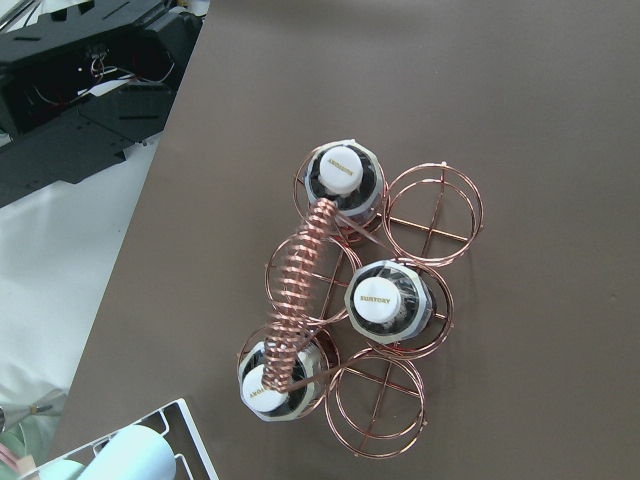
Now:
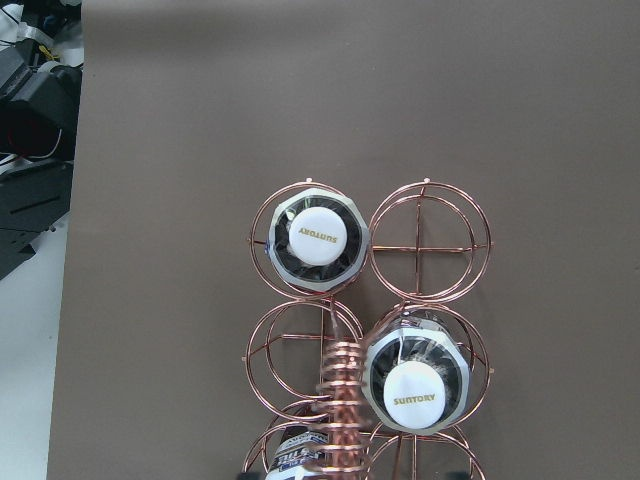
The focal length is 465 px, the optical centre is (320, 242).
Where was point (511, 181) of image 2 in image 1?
[526, 194]
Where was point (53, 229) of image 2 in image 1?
[145, 144]
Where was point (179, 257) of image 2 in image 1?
[238, 187]
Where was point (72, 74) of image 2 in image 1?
[194, 21]
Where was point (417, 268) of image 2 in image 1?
[425, 246]
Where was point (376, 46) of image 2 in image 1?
[445, 55]
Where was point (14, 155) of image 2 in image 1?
[132, 74]
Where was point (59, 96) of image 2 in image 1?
[181, 36]
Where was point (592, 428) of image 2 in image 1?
[535, 418]
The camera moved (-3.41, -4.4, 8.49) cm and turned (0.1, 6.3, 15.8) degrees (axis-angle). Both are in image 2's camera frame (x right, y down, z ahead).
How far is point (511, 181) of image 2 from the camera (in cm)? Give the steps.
In image 1: (526, 194)
Lens distortion: small
Without the rotation = (526, 194) rotated by (-0.1, -6.3, -15.8) degrees = (448, 151)
Parallax in x = 448 - 511 = -63 px
Pixels from centre = 448 - 320 = 128 px
Depth = (focal length * move right - pixels from centre * move ahead) / parallax = (465 * (-3.41) - 128 * 8.49) / (-63) = (-1585.65 - 1086.72) / (-63) = -2672.37 / (-63) = 42.4 cm
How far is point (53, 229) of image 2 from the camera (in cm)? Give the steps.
In image 1: (145, 144)
Lens distortion: small
Without the rotation = (145, 144) rotated by (-0.1, -6.3, -15.8) degrees = (63, 201)
Parallax in y = 201 - 229 = -28 px
Pixels from centre = 201 - 242 = -41 px
Depth = (focal length * move down - pixels from centre * move ahead) / parallax = (465 * (-4.4) - (-41) * 8.49) / (-28) = (-2046 - (-348.09)) / (-28) = -1697.91 / (-28) = 60.6 cm
